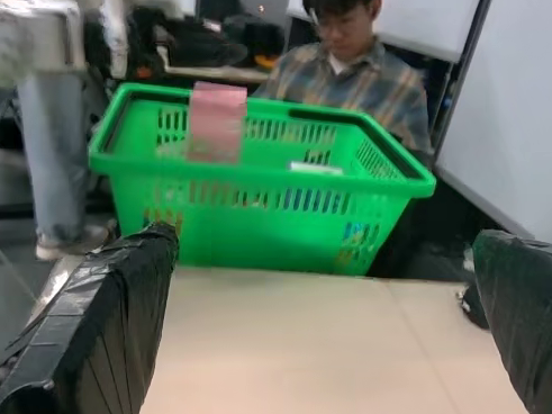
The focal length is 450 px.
Is the plaid shirt at 356,70 further back in the scene than the spot at pixel 112,33?
yes
Give the 3D distance separating the plaid shirt at 356,70 and the spot at pixel 112,33.
around 0.936 meters
Depth-wise, the spot at pixel 127,107 or the spot at pixel 395,217: which comes first?
the spot at pixel 395,217
I'd like to know how much farther the spot at pixel 216,93 is than the spot at pixel 43,7 from where the camera is.
around 0.124 meters
